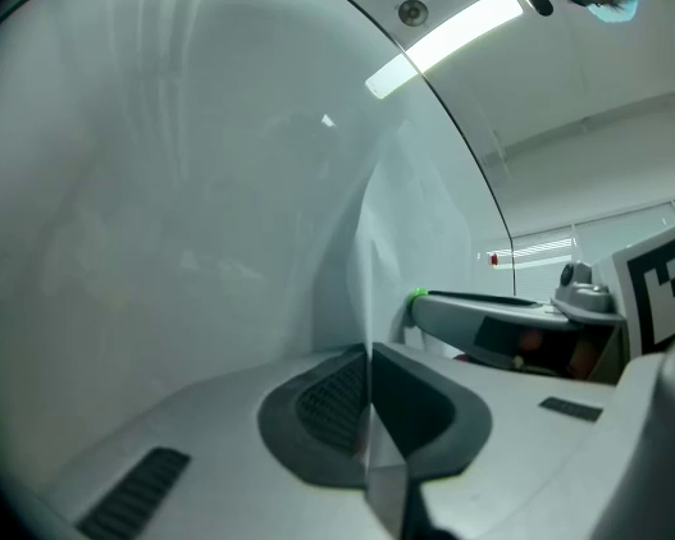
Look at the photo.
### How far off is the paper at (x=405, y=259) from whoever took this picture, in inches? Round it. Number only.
6

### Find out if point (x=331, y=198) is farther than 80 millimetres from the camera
yes

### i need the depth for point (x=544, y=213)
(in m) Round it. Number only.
1.14

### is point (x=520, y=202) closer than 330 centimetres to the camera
yes

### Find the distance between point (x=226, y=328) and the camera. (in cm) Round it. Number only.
8

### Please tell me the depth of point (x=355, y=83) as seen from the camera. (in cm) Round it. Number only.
14

